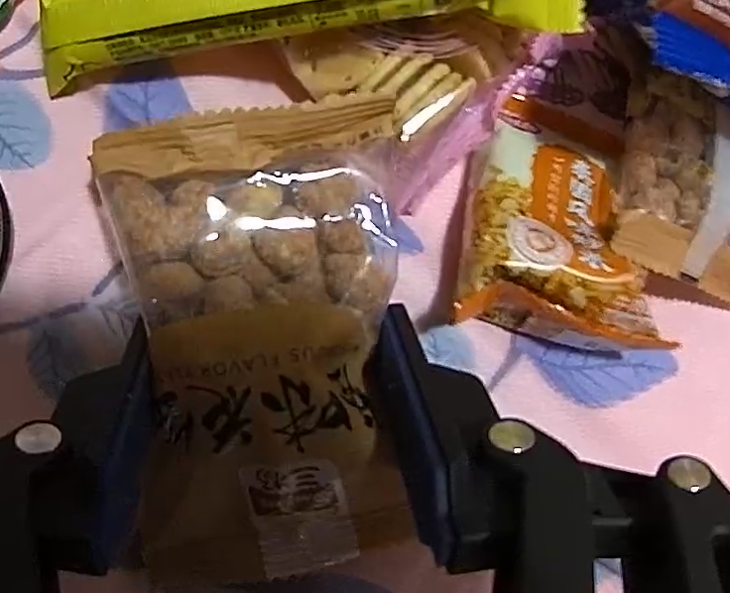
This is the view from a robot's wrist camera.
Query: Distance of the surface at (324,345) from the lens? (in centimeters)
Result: Approximately 10.8 cm.
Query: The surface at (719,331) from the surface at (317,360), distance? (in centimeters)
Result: Approximately 12.1 cm.
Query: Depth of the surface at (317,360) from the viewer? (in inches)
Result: Approximately 4.2 in.
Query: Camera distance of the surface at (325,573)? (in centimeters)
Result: Approximately 12.4 cm.
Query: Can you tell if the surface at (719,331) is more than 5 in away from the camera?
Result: Yes.
